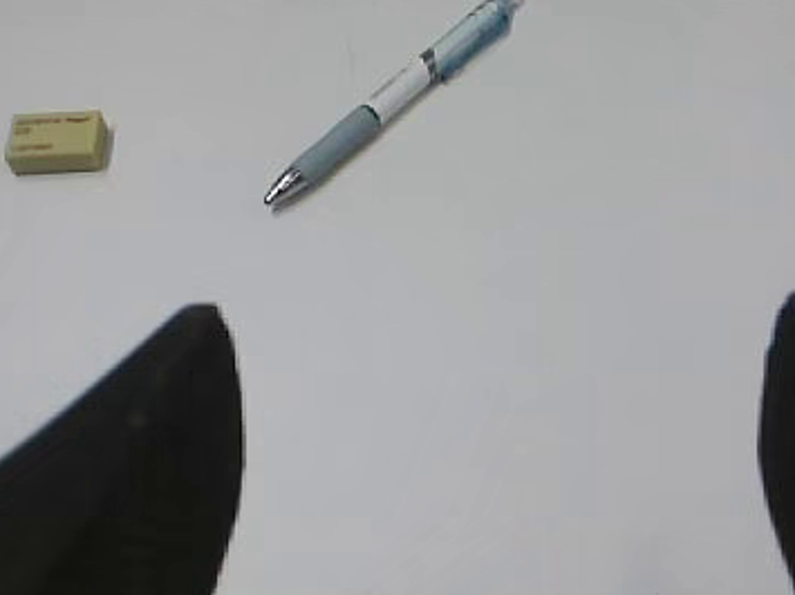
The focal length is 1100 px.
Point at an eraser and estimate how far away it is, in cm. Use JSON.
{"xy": [50, 139], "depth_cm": 40.4}
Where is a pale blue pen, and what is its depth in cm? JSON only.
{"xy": [487, 25], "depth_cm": 45.1}
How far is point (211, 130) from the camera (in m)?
0.422
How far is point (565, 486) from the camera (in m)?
0.340
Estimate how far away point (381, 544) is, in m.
0.328
